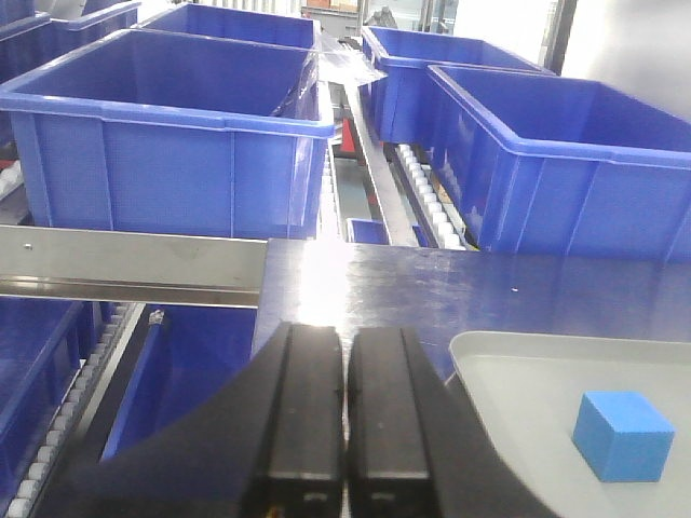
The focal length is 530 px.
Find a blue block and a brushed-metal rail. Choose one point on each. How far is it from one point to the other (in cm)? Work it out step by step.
Blue block: at (625, 435), depth ~ 29.5 cm
Brushed-metal rail: at (131, 264), depth ~ 64.7 cm
Gap in the image plane ~ 41.3 cm
Depth gap = 64.7 - 29.5 = 35.2 cm
Straight-line distance = sqrt(gap in the image plane**2 + depth gap**2) = sqrt(41.3**2 + 35.2**2) = 54.3 cm
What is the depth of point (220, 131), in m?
0.561
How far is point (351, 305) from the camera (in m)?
0.489
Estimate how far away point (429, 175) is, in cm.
89.4
